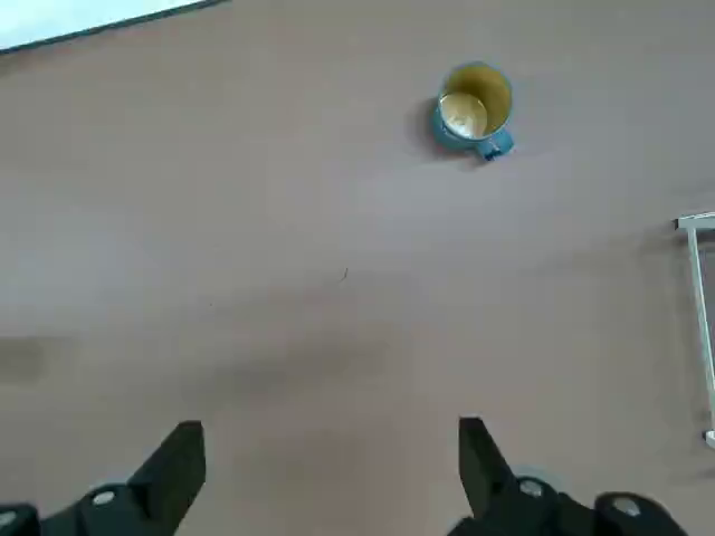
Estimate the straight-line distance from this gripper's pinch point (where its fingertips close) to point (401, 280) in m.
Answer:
0.432

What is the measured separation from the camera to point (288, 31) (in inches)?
21.88

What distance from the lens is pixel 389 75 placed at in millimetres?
555

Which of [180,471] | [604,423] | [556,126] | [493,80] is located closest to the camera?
[180,471]

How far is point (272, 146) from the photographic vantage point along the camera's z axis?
570 millimetres

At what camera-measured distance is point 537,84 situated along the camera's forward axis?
0.547 m

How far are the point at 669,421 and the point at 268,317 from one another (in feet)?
1.848

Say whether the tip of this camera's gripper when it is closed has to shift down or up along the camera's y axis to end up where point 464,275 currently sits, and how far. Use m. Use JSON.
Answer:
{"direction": "up", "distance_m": 0.048}

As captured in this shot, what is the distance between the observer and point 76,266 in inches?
23.52

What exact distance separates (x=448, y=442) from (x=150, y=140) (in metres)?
0.580

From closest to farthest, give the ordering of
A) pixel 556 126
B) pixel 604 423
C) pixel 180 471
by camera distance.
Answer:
pixel 180 471
pixel 556 126
pixel 604 423

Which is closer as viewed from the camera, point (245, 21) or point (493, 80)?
point (493, 80)

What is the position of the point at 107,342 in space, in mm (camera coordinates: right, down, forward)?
(-354, 102, 606)

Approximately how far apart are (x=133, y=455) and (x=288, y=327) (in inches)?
11.80

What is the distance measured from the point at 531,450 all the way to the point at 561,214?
1.067ft

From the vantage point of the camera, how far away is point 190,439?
0.128m

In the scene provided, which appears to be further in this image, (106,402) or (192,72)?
(106,402)

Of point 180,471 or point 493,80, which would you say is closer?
point 180,471

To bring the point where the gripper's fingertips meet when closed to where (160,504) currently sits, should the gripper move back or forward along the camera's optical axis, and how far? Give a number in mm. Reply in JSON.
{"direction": "back", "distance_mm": 47}

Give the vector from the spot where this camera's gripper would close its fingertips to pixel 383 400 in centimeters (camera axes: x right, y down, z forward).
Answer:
(4.3, 12.6, 44.2)

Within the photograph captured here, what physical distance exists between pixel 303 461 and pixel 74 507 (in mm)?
565

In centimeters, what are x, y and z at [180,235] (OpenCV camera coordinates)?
(-24.3, -4.8, 58.7)

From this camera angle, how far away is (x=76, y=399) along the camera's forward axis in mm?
617

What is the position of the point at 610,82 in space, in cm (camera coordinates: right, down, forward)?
(31.8, -23.8, 54.3)

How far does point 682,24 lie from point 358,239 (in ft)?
1.577

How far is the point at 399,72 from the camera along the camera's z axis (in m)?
0.554

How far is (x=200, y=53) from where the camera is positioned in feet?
1.848
